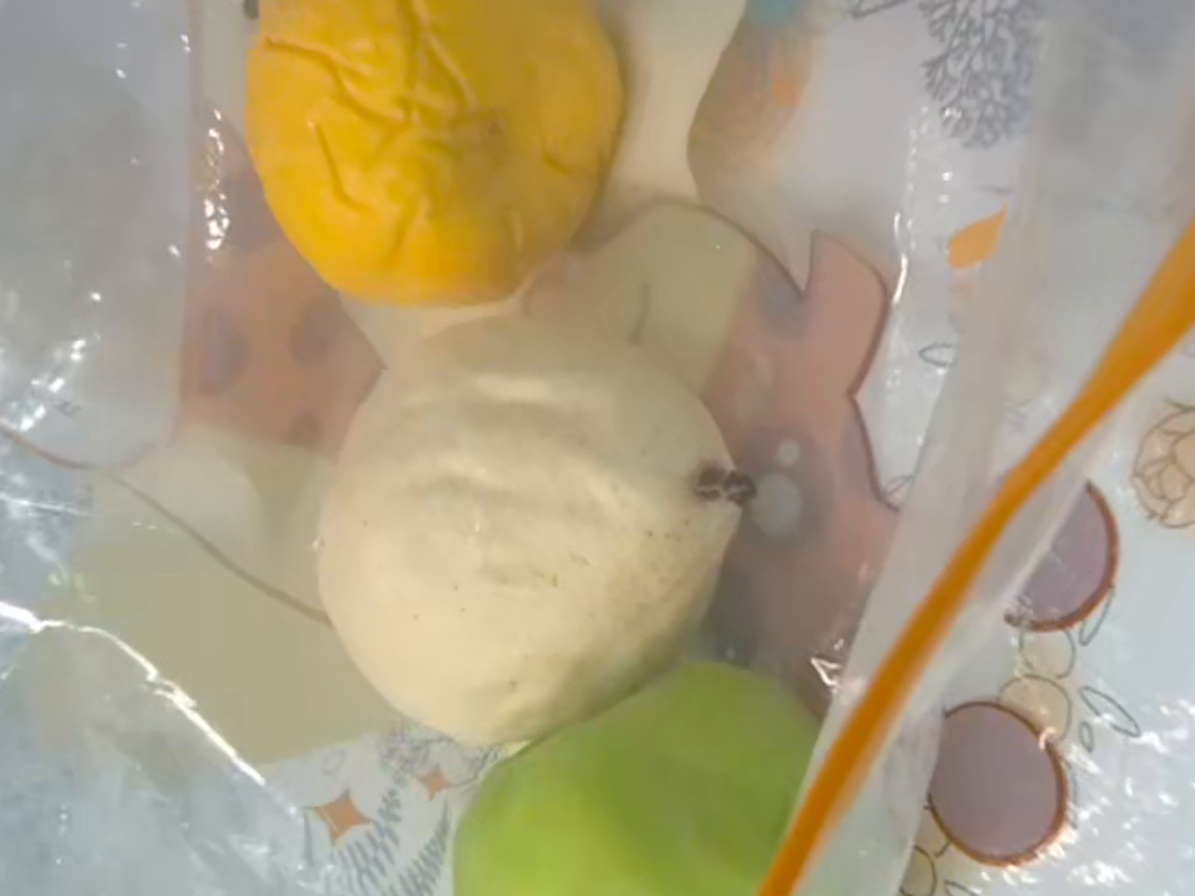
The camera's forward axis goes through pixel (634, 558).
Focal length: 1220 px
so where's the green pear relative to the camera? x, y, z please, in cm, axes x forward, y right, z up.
(19.3, -0.7, -3.8)
